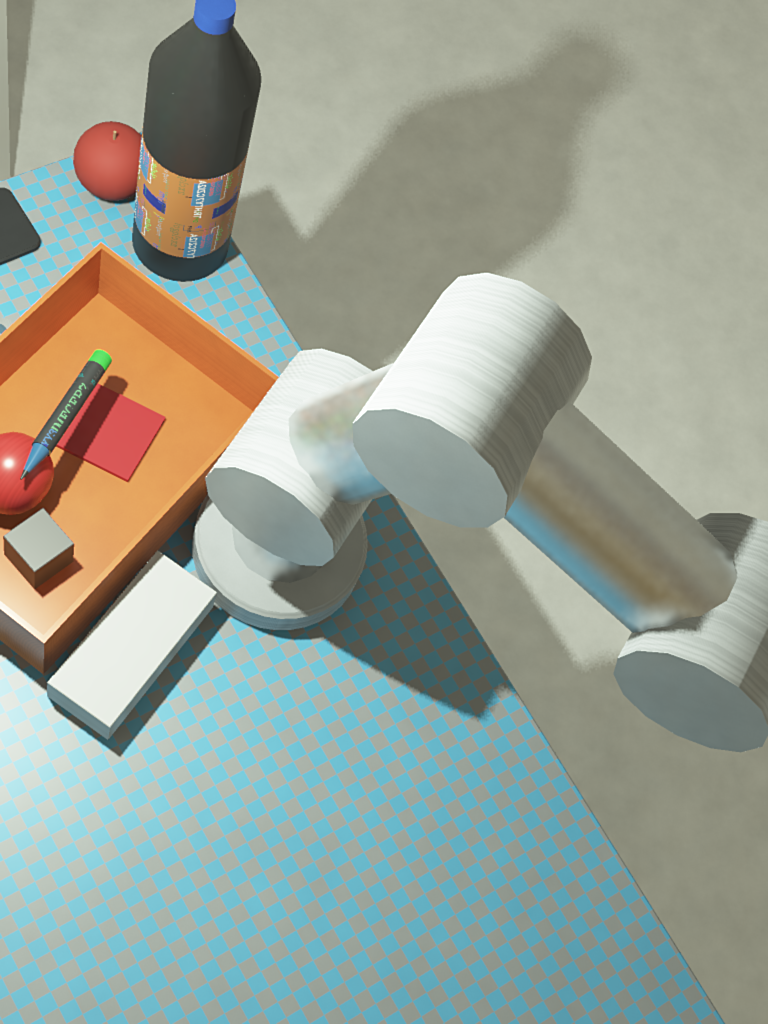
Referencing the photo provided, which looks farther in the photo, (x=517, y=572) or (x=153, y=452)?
(x=517, y=572)

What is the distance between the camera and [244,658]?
1280 mm

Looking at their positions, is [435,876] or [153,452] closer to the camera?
[435,876]

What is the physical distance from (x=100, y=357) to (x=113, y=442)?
78mm

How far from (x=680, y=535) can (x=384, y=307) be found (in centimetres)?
121.6

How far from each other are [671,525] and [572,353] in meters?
0.128

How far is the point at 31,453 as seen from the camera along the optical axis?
48.57 inches

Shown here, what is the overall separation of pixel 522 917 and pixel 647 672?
0.308 meters

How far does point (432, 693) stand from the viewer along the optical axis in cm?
130.1

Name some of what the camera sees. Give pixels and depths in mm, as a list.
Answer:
- tile (111, 432): 1330 mm
- bottle (194, 144): 1234 mm

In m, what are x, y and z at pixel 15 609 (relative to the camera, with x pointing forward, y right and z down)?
(1.255, -0.295, 0.078)

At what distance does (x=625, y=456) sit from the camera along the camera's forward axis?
1001 millimetres

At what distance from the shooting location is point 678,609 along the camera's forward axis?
3.294 feet

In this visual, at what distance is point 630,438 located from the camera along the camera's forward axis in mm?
2158

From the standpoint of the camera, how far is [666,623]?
3.311 ft

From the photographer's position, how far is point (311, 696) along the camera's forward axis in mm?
1279

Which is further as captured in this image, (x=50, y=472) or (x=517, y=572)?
(x=517, y=572)

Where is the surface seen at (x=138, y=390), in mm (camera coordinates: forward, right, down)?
(1357, -212, -105)
